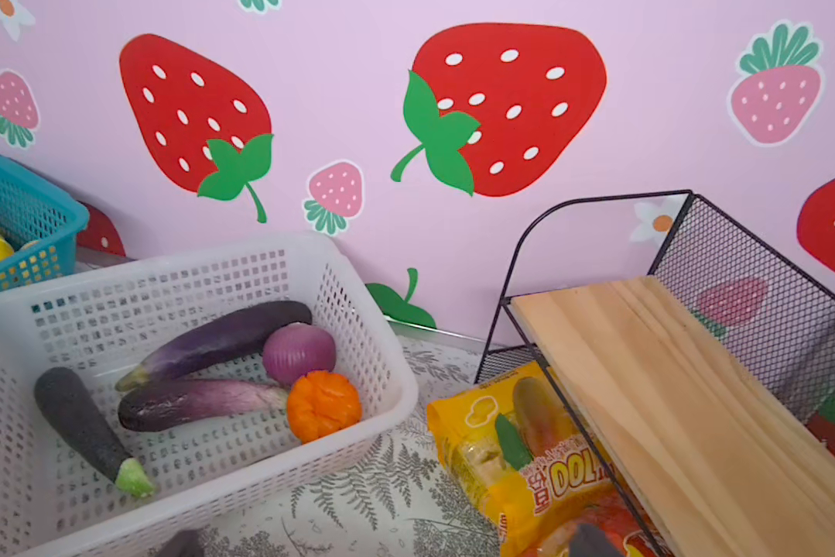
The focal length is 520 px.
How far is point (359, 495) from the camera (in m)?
0.48
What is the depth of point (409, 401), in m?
0.43
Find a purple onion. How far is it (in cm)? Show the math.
Location: (299, 353)
Edge pixels: (264, 365), (333, 339)
Apparent span = √((333 − 264)² + (365 − 339)²) = 74 px
Actual span ≈ 7.3 cm
Distance from the camera = focal length × actual span / apparent span = 520 × 7.3 / 74 = 51.3 cm
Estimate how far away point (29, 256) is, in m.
0.53
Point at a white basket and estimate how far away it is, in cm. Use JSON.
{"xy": [149, 277], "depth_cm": 53.4}
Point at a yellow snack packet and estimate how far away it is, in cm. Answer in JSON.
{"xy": [528, 454], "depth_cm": 42.5}
